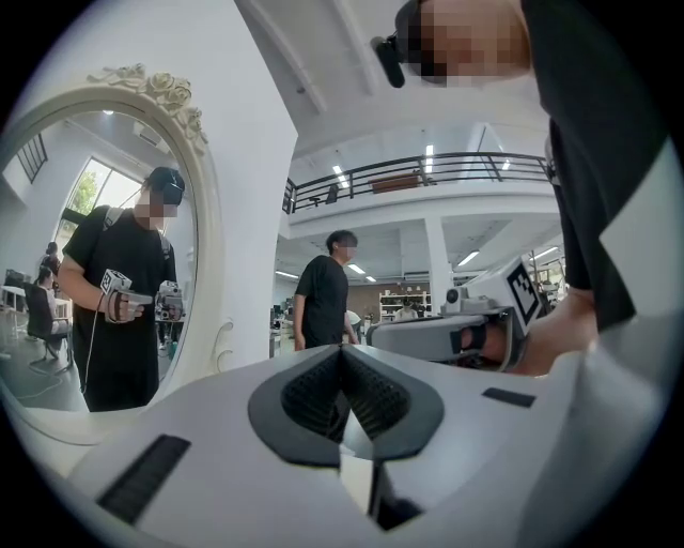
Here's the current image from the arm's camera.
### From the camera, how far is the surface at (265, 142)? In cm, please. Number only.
44.3

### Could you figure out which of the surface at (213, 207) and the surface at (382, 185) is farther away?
surface at (382, 185)

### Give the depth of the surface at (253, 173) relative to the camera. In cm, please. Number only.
40.7

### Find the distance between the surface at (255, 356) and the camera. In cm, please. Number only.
39.6

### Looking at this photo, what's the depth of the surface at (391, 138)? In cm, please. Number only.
308.3

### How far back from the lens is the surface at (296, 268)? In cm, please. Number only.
429.9

